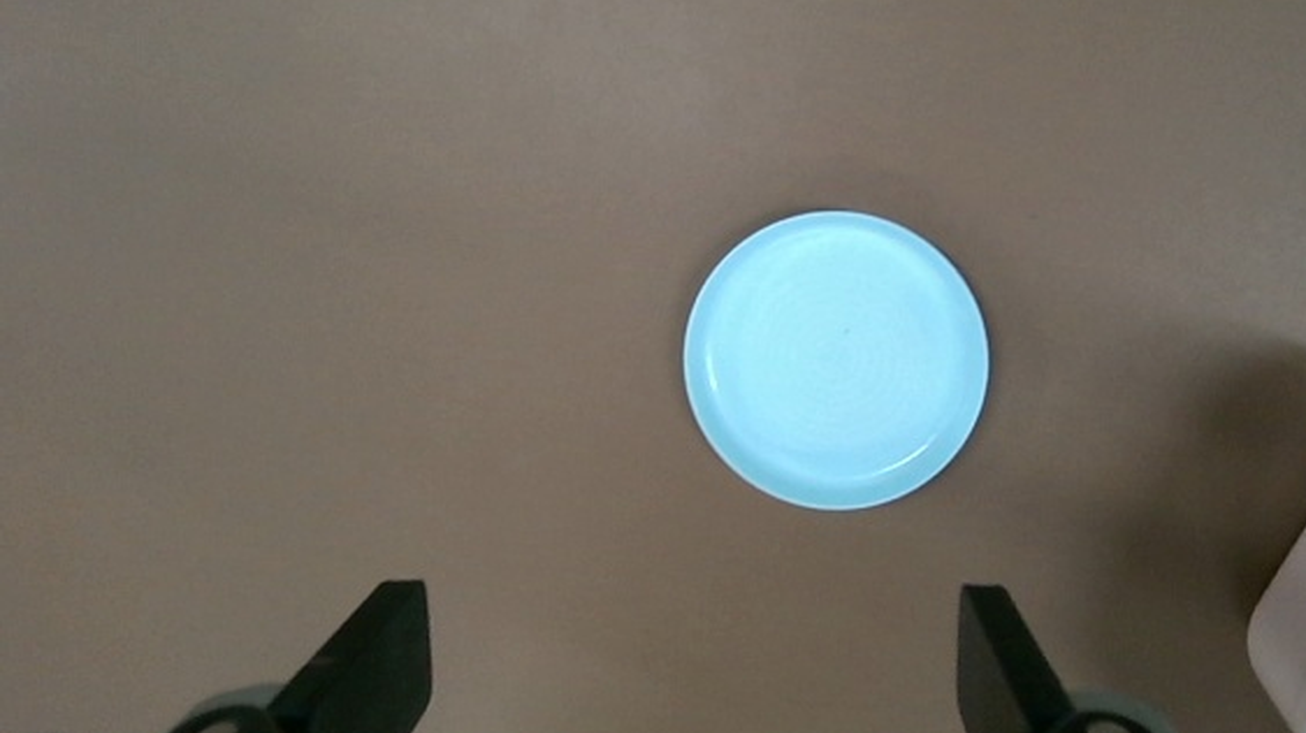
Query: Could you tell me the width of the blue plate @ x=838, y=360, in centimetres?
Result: Roughly 18.8 cm.
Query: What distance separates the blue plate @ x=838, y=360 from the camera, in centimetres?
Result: Roughly 56.5 cm.
